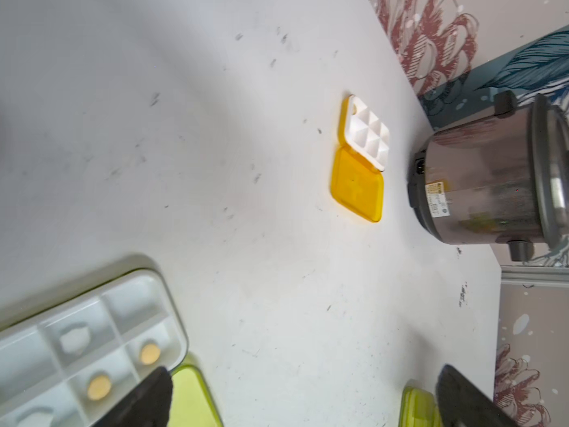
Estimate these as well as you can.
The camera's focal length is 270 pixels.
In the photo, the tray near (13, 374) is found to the left of the gripper.
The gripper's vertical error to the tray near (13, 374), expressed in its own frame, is 0.042 m down.
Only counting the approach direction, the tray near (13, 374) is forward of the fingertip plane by 0.031 m.
